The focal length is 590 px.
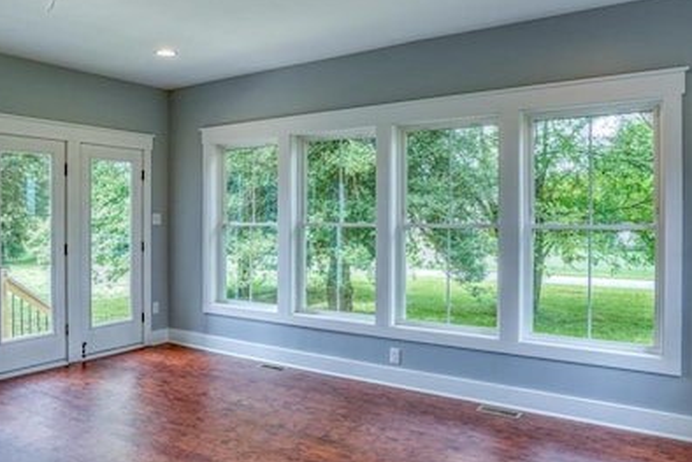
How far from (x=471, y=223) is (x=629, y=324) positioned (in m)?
1.20

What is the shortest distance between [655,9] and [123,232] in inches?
183

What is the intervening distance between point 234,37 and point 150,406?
281 cm

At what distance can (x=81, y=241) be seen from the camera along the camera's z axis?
5.17 meters

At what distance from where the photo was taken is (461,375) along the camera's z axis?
180 inches

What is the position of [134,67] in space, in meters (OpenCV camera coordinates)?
(-1.93, -1.49, 5.12)

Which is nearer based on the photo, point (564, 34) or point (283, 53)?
point (564, 34)

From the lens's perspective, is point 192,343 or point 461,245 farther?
point 192,343

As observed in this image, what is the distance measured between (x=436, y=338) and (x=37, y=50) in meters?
3.93

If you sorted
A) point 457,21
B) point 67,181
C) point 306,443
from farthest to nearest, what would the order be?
point 67,181 > point 457,21 > point 306,443

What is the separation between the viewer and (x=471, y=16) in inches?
163

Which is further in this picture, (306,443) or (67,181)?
(67,181)

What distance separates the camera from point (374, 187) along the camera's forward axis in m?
4.96

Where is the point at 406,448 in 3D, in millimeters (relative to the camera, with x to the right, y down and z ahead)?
(339, 1276, 3531)

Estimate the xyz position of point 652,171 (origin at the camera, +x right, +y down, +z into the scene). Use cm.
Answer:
(192, -38, 404)

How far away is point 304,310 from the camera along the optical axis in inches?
213

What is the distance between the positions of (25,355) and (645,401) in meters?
4.68

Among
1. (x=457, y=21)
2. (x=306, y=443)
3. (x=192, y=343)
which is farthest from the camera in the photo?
(x=192, y=343)

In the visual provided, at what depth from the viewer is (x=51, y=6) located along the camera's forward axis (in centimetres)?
356

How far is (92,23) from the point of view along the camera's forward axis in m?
3.92

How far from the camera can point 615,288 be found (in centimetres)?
416

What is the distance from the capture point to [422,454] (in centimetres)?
346

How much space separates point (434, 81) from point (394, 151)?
615 millimetres
